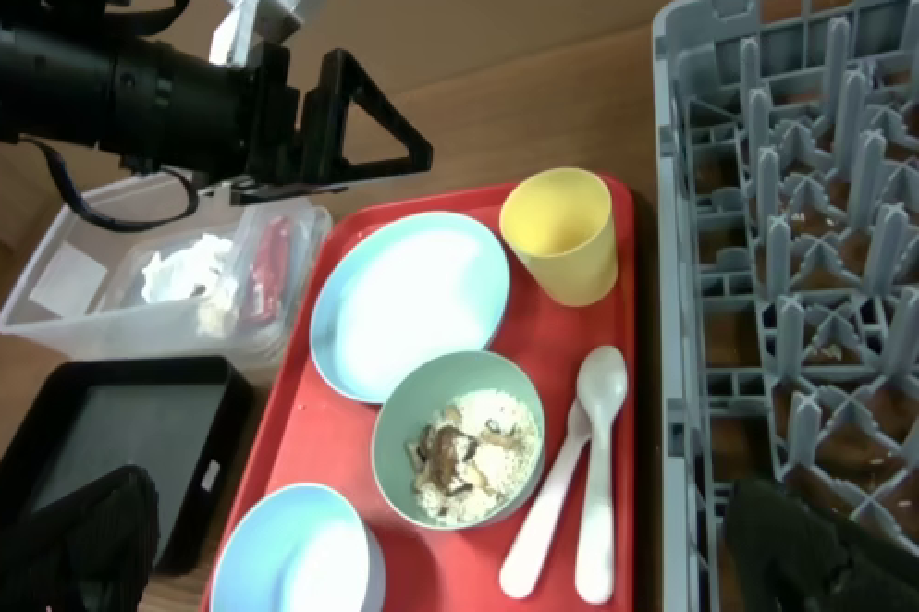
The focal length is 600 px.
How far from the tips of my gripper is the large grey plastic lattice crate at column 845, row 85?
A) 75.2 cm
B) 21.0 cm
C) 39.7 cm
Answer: C
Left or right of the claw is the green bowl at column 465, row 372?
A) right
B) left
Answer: A
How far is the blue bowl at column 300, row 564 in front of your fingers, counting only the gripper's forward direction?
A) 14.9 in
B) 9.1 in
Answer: B
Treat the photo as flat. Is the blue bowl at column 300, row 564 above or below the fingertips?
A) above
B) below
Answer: B
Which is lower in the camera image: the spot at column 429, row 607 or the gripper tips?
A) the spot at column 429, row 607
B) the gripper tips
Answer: A
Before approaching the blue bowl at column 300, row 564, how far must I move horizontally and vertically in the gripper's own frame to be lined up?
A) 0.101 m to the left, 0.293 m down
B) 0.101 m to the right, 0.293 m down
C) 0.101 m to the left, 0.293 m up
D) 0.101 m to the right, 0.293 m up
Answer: A
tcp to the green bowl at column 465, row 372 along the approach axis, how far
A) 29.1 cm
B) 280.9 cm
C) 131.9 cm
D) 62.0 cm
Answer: A
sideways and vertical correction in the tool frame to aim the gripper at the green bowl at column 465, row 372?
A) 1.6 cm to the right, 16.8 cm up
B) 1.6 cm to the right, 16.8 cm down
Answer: B
